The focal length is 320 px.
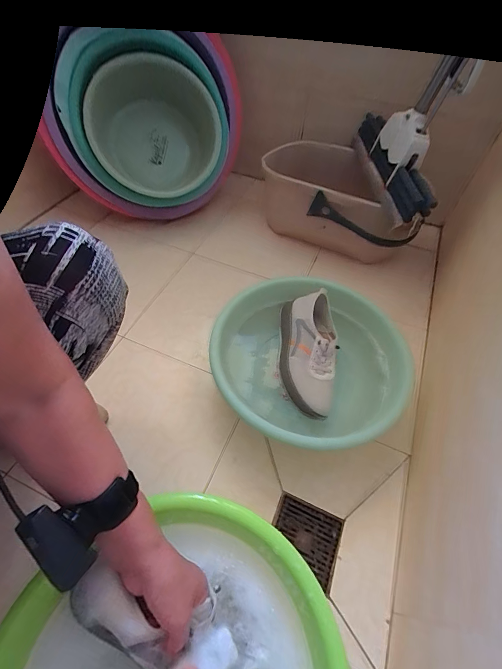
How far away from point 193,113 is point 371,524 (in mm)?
995

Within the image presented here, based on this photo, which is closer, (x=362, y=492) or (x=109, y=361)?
(x=362, y=492)

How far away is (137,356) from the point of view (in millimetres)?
655

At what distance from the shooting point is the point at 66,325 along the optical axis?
0.307 meters

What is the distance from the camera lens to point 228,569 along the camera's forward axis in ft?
1.266

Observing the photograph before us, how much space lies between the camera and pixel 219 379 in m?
0.515

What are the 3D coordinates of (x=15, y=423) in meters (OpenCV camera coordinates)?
(-0.197, 0.074, 0.267)

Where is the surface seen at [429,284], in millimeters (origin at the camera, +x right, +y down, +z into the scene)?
(497, -139, 891)

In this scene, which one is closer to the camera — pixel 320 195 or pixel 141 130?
pixel 320 195

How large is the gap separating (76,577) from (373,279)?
0.905m

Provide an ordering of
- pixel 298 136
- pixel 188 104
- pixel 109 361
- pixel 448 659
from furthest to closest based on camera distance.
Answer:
1. pixel 298 136
2. pixel 188 104
3. pixel 109 361
4. pixel 448 659

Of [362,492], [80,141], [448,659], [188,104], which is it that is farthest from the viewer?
[188,104]

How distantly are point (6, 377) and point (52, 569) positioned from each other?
173 mm

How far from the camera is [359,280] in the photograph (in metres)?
0.932

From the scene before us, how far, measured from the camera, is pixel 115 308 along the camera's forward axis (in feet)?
1.115

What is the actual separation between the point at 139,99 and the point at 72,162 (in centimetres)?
25.5

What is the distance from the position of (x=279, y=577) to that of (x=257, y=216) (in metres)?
0.878

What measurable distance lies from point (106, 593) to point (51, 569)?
0.082 metres

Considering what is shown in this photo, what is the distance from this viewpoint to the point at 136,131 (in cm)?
84.4

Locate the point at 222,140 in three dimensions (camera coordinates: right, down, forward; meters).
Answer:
(-0.076, -0.509, 0.840)

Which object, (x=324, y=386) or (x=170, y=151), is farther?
(x=170, y=151)

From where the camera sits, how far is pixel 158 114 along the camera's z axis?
84.9cm

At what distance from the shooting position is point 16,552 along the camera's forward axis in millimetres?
460
